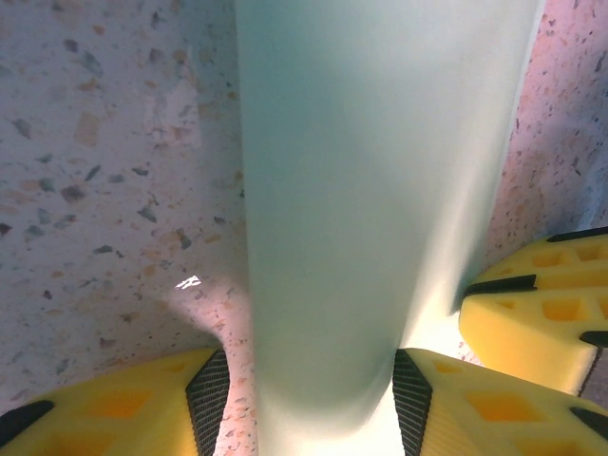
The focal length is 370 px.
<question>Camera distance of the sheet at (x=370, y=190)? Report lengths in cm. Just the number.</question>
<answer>8.8</answer>
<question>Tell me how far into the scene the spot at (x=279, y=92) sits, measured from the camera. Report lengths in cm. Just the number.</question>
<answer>7.0</answer>
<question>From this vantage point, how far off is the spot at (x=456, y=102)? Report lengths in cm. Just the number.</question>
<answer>9.0</answer>
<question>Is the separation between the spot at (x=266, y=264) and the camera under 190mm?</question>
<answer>yes</answer>
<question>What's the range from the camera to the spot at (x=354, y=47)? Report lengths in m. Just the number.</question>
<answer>0.072</answer>
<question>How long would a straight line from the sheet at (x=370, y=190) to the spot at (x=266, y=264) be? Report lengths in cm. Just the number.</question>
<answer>3.0</answer>
